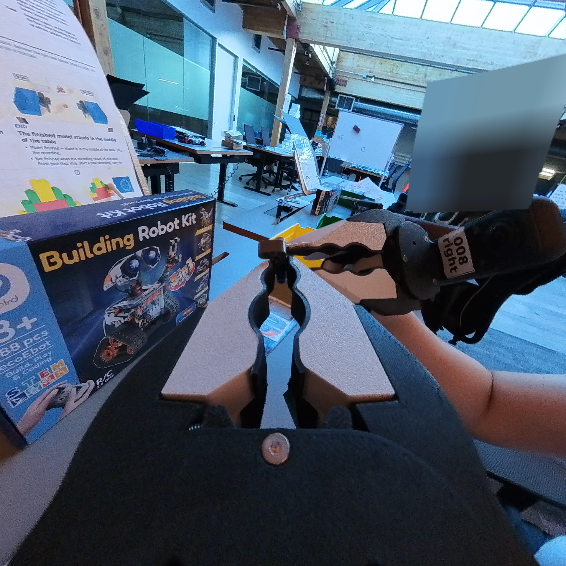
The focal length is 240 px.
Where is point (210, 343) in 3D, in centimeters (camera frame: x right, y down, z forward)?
(-2.4, 2.0, 8.0)

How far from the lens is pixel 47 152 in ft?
0.95

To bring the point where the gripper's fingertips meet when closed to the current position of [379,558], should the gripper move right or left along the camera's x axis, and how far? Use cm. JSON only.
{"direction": "right", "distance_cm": 1.6}

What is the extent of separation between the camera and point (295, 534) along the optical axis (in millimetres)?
40

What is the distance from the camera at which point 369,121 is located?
131.43 inches

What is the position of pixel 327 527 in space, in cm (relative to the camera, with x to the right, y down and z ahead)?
(0.8, 4.1, 4.0)

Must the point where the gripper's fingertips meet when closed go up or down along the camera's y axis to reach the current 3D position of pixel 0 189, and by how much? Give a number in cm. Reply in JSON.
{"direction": "up", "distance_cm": 8.5}

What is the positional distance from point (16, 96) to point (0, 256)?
0.22 metres

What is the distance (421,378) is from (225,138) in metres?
3.54

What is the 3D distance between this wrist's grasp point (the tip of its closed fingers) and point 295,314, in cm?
5.2

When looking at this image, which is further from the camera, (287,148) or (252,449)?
(287,148)

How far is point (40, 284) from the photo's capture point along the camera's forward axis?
20.8 cm

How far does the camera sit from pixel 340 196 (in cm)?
156.2

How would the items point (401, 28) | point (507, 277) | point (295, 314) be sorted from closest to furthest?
1. point (295, 314)
2. point (507, 277)
3. point (401, 28)

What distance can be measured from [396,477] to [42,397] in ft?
1.15

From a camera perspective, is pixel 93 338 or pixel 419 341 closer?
pixel 93 338

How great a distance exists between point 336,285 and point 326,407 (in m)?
0.11

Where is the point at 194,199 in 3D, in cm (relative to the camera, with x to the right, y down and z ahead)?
(-13.8, -13.0, 36.9)

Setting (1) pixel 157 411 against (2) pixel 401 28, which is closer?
(1) pixel 157 411

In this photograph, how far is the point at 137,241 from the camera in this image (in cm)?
28.5

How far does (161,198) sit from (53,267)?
0.17m

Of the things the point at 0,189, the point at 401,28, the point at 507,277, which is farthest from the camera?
the point at 401,28

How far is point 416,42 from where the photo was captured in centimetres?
457.1

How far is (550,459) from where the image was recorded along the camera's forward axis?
0.49 meters

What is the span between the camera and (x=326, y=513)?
42 millimetres

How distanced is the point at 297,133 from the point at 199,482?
1551 millimetres

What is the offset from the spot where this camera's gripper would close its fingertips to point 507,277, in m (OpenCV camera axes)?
(0.993, -0.010, 0.896)
